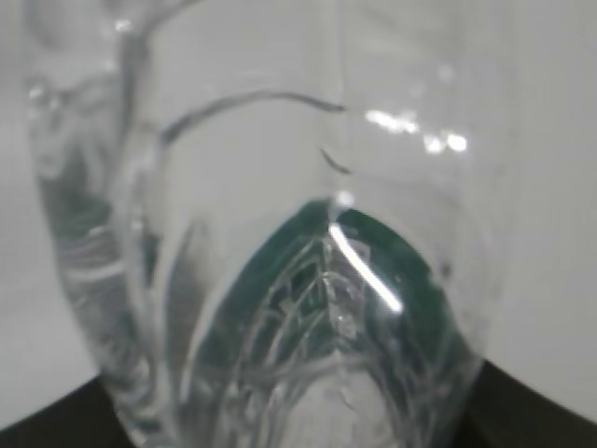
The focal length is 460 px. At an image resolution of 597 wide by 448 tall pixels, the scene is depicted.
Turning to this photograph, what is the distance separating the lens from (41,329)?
278 millimetres

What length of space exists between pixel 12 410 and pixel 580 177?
0.388 metres

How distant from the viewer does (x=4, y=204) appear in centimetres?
25.2

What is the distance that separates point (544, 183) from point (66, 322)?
33.7cm

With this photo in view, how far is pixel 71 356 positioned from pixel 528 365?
302 millimetres

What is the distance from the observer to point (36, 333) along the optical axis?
274 millimetres

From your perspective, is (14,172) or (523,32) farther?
(523,32)

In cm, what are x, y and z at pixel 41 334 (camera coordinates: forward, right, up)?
(27.8, -15.6, -7.7)

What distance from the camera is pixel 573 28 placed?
0.351m

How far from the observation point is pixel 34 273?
27.3 cm

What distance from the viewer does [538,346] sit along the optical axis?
312 mm

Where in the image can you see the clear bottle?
(281, 234)

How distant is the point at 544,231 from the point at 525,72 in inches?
4.83

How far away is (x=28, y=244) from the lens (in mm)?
270

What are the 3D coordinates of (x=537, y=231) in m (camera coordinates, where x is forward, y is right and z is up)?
(0.327, 0.168, -0.018)

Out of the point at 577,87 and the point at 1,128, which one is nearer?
the point at 1,128

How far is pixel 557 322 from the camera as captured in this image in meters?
0.316
